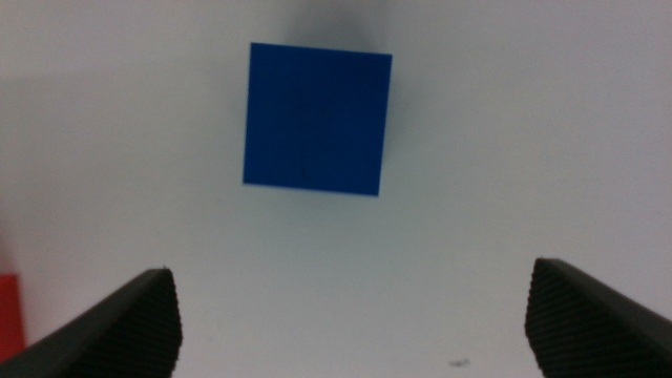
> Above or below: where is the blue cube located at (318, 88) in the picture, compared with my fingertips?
above
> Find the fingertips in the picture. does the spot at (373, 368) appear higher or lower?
lower
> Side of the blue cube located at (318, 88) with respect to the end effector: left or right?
left
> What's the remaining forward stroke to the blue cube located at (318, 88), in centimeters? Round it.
approximately 8 cm
